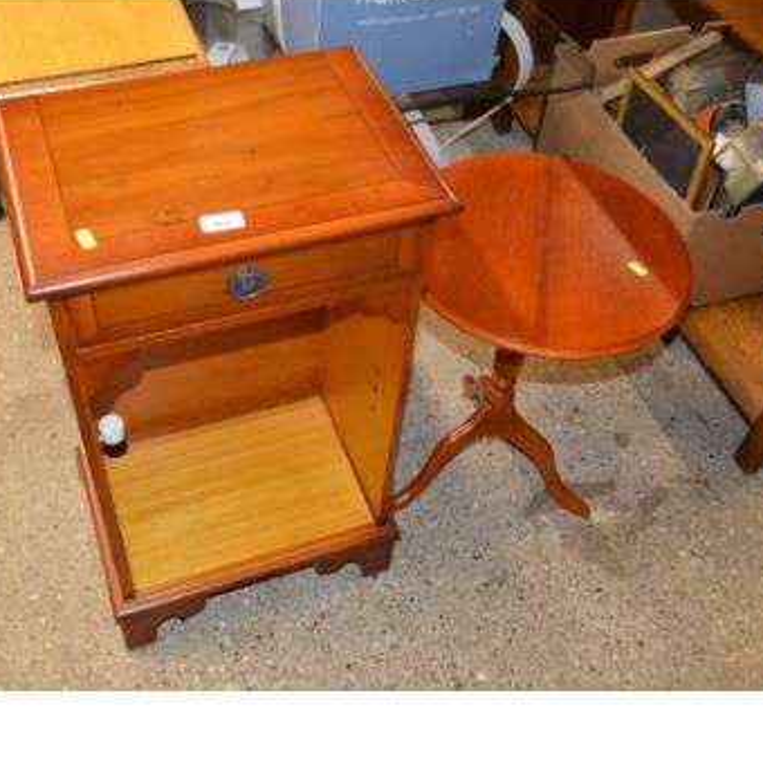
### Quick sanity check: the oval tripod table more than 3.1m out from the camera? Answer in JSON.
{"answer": false}

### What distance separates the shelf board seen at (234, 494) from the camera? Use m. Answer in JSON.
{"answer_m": 2.03}

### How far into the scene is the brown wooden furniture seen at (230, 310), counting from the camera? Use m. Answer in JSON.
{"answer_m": 1.56}

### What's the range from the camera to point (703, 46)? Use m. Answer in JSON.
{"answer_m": 2.37}

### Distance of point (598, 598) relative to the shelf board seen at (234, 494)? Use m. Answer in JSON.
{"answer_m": 0.53}

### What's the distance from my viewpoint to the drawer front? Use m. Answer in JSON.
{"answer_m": 1.54}

